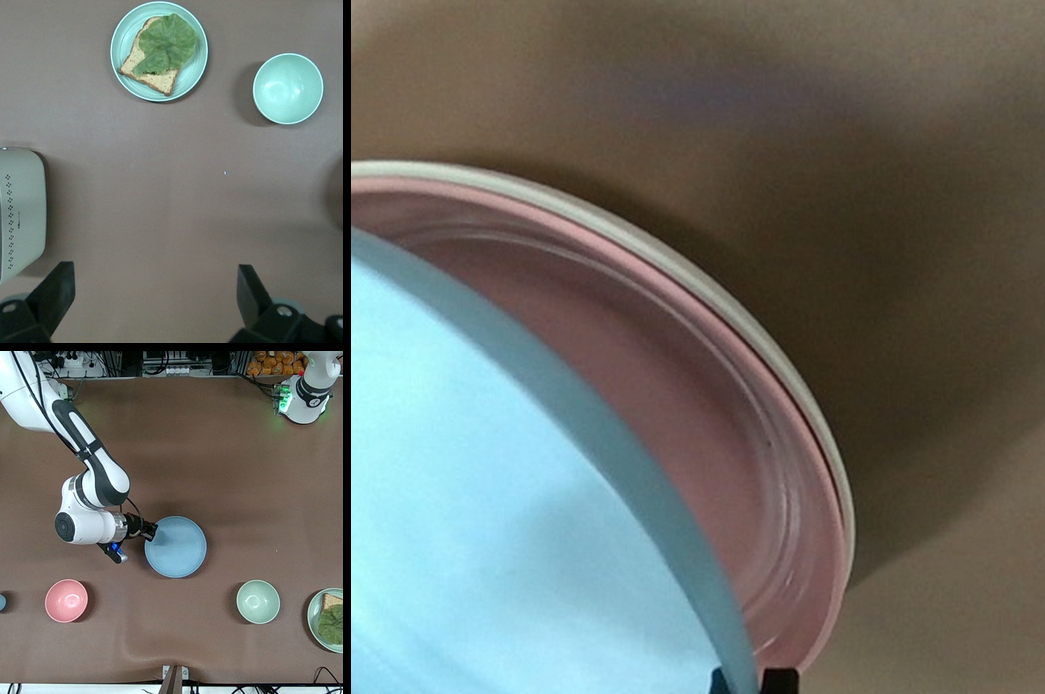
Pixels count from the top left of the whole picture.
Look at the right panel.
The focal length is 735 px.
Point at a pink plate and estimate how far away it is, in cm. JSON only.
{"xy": [709, 455], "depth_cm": 20.1}
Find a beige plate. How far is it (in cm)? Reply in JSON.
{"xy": [588, 212], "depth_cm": 16.2}
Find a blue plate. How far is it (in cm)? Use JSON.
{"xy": [406, 587], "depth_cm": 19.2}
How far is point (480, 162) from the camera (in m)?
0.19
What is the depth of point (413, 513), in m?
0.17
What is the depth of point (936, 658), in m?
0.28
